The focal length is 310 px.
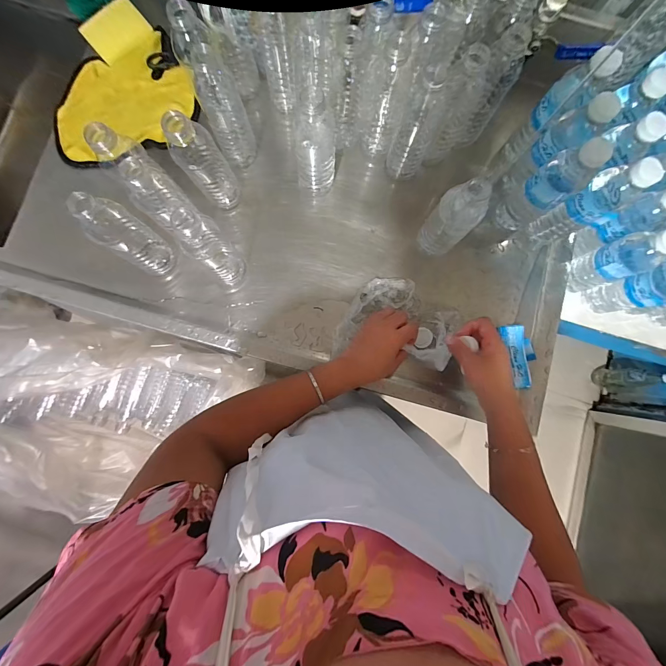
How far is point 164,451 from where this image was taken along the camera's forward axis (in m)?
0.327

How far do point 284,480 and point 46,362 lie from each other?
0.697 m

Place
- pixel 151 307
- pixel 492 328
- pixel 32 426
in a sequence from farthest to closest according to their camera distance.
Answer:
pixel 32 426 → pixel 151 307 → pixel 492 328

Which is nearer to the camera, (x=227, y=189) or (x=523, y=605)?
(x=523, y=605)

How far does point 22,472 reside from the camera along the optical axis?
55.3 centimetres

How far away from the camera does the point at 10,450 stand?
1.764 feet

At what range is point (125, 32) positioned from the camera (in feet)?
1.707

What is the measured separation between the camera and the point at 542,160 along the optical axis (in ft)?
1.418

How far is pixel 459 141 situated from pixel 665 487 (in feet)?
6.484

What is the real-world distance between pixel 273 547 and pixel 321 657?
58mm

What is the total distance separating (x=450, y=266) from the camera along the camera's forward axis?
1.699 feet

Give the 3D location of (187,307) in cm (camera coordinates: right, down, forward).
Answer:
(-23.5, -4.1, 49.9)

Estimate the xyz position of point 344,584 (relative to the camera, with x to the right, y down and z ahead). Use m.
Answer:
(0.007, 0.142, 0.175)

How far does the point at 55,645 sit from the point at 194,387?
0.698m

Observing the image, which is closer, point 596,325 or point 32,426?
point 596,325

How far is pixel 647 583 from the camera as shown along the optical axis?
4.707 ft

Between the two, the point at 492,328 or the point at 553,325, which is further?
the point at 553,325

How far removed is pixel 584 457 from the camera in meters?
1.291

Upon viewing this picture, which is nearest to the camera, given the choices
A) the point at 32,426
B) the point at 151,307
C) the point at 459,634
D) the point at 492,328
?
the point at 459,634

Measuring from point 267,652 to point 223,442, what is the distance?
219 mm

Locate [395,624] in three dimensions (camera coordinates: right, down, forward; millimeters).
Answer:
(33, 152, 162)

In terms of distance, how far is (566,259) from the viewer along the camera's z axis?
51.2cm

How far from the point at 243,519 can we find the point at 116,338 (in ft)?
2.101
